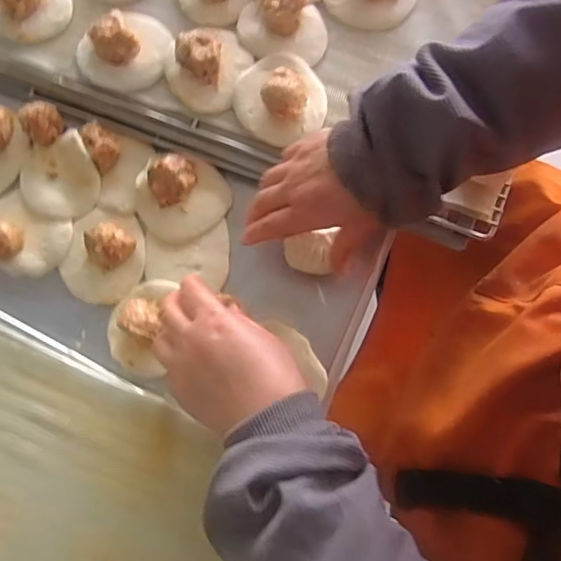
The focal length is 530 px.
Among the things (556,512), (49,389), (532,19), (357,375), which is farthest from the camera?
(357,375)

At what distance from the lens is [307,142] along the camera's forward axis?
414mm

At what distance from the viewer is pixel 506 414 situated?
0.433 metres

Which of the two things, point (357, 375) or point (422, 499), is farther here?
point (357, 375)

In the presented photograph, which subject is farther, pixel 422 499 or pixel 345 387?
pixel 345 387

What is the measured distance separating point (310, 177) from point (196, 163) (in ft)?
0.550

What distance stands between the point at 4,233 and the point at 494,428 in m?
0.471

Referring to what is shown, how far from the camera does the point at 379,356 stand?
66.8 centimetres

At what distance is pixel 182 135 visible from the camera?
1.704 ft

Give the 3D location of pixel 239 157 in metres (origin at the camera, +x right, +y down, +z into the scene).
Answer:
(-0.039, -0.119, 0.510)

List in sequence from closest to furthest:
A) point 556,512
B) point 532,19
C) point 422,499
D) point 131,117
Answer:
1. point 532,19
2. point 556,512
3. point 422,499
4. point 131,117

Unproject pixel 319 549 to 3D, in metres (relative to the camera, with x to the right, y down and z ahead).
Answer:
(0.020, 0.140, 0.276)

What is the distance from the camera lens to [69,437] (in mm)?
419

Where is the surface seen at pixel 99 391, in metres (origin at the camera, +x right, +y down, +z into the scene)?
(-0.142, 0.088, 0.417)

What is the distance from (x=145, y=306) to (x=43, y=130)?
0.719 feet

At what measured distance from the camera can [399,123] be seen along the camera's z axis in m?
0.333

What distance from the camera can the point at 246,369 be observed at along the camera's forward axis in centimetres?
34.0

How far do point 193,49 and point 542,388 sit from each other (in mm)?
423

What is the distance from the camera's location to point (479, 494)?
0.439 meters

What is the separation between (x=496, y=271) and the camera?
53.7 centimetres

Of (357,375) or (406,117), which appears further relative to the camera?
(357,375)

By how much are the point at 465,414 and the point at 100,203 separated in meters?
0.396

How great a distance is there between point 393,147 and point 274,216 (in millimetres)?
114
